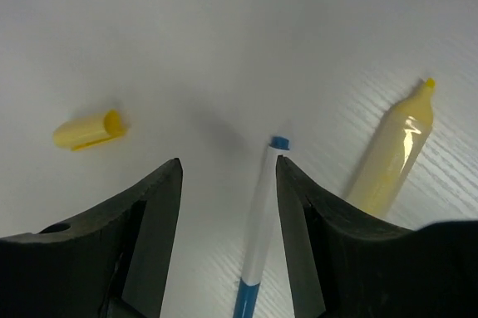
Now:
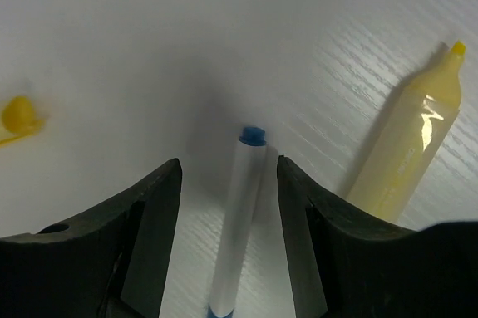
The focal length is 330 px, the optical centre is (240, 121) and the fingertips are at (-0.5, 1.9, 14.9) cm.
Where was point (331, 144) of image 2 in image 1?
[338, 152]
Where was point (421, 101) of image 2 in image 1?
[404, 120]
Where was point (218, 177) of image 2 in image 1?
[251, 176]
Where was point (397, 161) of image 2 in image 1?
[386, 164]
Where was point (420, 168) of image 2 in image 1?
[404, 170]
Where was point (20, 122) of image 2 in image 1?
[112, 128]
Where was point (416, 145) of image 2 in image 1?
[400, 151]
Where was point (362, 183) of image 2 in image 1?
[360, 181]
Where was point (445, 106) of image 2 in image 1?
[422, 124]
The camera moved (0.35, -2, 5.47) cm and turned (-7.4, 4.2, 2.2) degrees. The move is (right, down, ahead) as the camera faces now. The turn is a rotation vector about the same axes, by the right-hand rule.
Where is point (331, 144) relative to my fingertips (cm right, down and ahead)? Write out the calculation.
In image 1: (338, 152)
Lens distortion: small
Corrected for the turn = (338, 152) rotated by (7.4, -4.2, -2.2) degrees = (312, 106)
Parallax in y = 106 - 144 = -38 px
Pixels from centre = 106 - 121 = -15 px
Depth = (focal length · move down - pixels from centre · move ahead) / parallax = (330 · (-2) - (-15) · 5.47) / (-38) = (-660 - (-82.05)) / (-38) = -577.95 / (-38) = 15.2 cm
Right of the camera = (x - centre x) · depth / focal length = (331 - 240) · 15.2 / 330 = 4.2 cm
Down from the camera = (y - centre y) · depth / focal length = (144 - 121) · 15.2 / 330 = 1.1 cm
From the fingertips = (right, down, depth) - fingertips = (4.2, 1.1, 15.2) - (-0.5, 1.9, 14.9) = (4.7, -0.8, 0.3) cm
Is that point where the fingertips would close? maybe
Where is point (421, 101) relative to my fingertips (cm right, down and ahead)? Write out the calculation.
In image 1: (404, 120)
Lens distortion: small
Corrected for the turn = (404, 120) rotated by (7.4, -4.2, -2.2) degrees = (375, 72)
Parallax in x = 375 - 421 = -46 px
Pixels from centre = 375 - 240 = 135 px
Depth = (focal length · move right - pixels from centre · move ahead) / parallax = (330 · 0.35 - 135 · 5.47) / (-46) = (115.5 - 738.45) / (-46) = -622.95 / (-46) = 13.5 cm
Right of the camera = (x - centre x) · depth / focal length = (421 - 240) · 13.5 / 330 = 7.4 cm
Down from the camera = (y - centre y) · depth / focal length = (101 - 121) · 13.5 / 330 = -0.8 cm
From the fingertips = (right, down, depth) - fingertips = (7.4, -0.8, 13.5) - (-0.5, 1.9, 14.9) = (7.9, -2.7, -1.4) cm
Is that point where the fingertips would close? no
